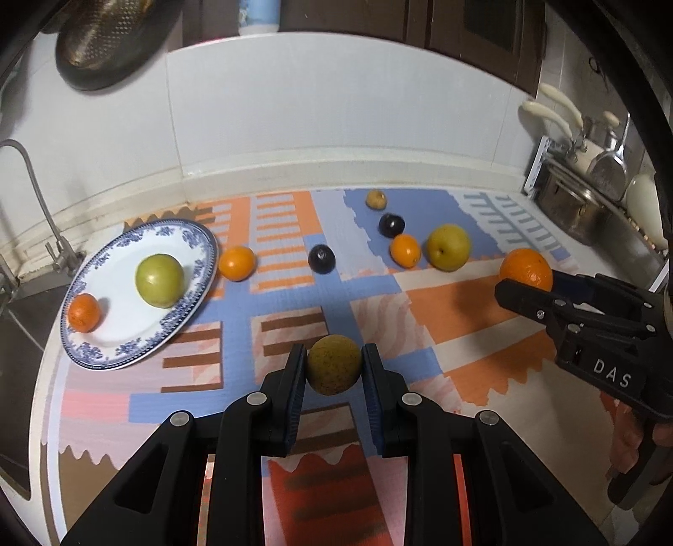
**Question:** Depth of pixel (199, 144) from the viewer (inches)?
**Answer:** Roughly 11.7 inches

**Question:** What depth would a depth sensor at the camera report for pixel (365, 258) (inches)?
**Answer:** Roughly 10.6 inches

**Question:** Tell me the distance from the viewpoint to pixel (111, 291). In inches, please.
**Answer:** Roughly 8.3 inches

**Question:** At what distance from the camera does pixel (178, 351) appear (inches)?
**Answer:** Roughly 7.1 inches

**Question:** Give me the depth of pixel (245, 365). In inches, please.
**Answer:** Roughly 7.0 inches

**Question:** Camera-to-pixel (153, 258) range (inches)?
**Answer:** Roughly 7.2 inches

